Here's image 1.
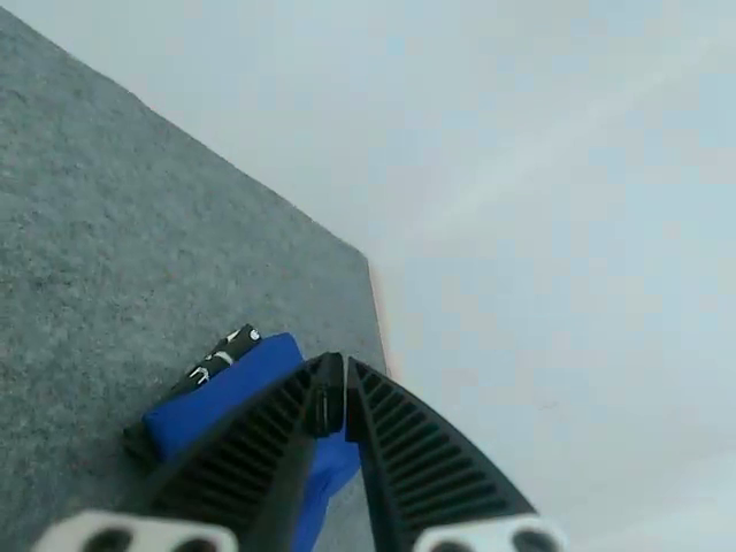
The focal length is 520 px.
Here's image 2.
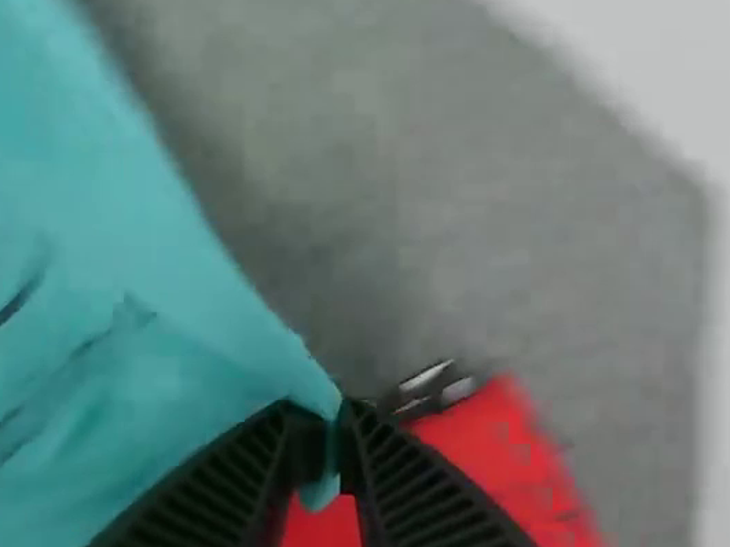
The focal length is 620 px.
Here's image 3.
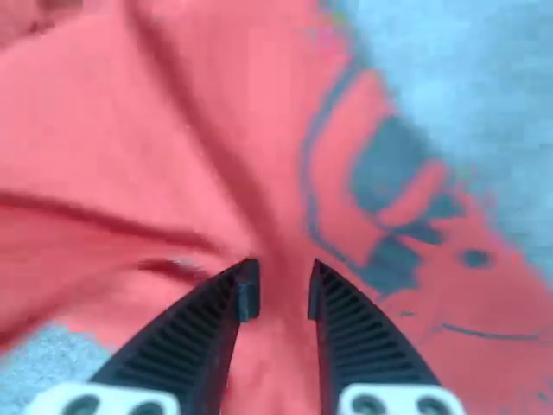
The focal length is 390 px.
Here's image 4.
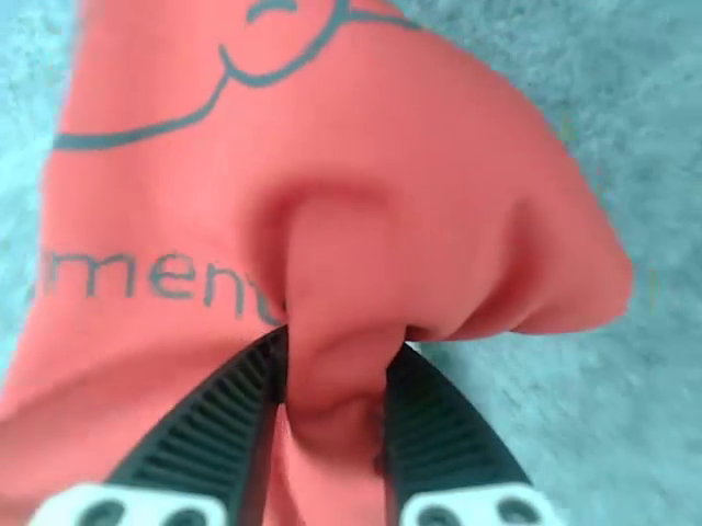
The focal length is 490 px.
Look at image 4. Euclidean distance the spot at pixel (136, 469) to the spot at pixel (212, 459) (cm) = 1.2
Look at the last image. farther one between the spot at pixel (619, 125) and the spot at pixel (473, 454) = spot at pixel (619, 125)
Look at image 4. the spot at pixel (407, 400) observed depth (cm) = 10.3
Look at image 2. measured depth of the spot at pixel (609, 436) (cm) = 37.3
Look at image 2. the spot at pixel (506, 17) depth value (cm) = 37.6
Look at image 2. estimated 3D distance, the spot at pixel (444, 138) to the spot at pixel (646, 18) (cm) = 18.4
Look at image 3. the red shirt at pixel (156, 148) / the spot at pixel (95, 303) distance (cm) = 6.1
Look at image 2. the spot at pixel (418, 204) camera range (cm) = 31.3
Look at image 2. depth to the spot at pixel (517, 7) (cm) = 38.4
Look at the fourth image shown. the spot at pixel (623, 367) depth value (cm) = 13.7
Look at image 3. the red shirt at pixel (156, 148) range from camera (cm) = 12.4
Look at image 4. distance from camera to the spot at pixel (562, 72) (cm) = 11.8
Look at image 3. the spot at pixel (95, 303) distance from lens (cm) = 13.9
